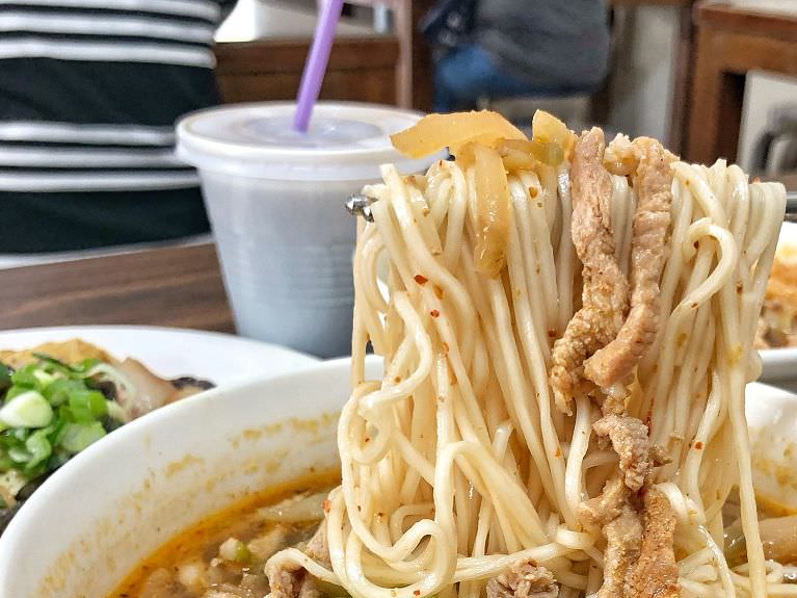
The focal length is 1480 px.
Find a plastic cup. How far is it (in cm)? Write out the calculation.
Position in the image: (289, 210)
Edge pixels: (289, 102), (293, 347)
Size in pixels = sqrt((293 - 289)**2 + (347 - 102)**2) = 245 px
Physical size ~ 8.6 cm
Depth = focal length * physical size / size in pixels = 1480 * 8.6 / 245 = 52.0 cm
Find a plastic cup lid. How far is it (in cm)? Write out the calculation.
Position in the image: (293, 150)
Edge pixels: (177, 139), (434, 158)
Size in pixels = sqrt((434 - 177)**2 + (158 - 139)**2) = 258 px
Physical size ~ 9.0 cm
Depth = focal length * physical size / size in pixels = 1480 * 9.0 / 258 = 51.6 cm
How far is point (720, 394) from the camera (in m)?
0.382
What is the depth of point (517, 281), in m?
0.365
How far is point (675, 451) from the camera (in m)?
0.385
